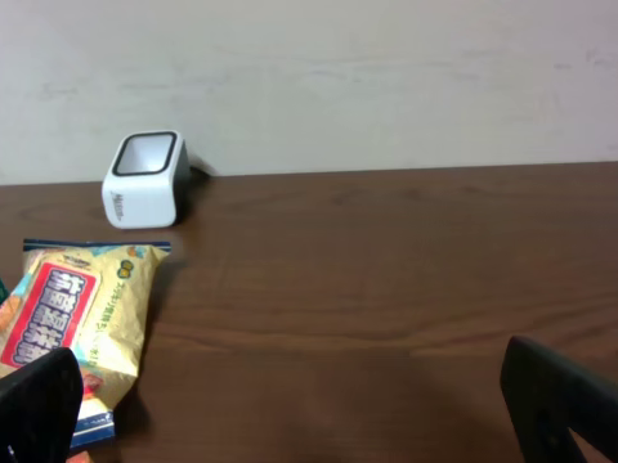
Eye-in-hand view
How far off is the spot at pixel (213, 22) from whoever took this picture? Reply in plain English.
About 513 mm from the camera.
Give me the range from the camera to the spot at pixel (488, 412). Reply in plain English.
Estimated at 273 mm.
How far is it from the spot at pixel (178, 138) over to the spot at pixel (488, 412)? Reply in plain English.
About 442 mm, straight-line.
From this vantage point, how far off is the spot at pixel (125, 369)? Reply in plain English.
It's 301 mm away.
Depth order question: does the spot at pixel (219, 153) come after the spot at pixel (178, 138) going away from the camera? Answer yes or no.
Yes.
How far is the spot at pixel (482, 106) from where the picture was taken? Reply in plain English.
I'd estimate 552 mm.
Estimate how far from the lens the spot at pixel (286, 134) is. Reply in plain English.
It's 583 mm away.
